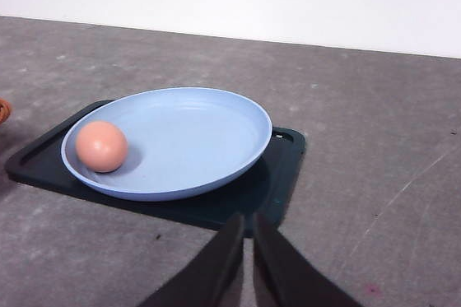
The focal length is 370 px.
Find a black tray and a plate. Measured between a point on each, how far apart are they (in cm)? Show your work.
Black tray: at (262, 190), depth ≈ 33.2 cm
Plate: at (194, 138), depth ≈ 39.4 cm
Gap in the image plane ≈ 8.3 cm
Depth gap = 39.4 − 33.2 = 6.2 cm
Distance = √(gap in the image plane² + depth gap²) = √(8.3² + 6.2²) = 10.4 cm
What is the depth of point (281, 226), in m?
0.30
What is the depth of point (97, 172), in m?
0.34
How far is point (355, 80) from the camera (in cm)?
56.5
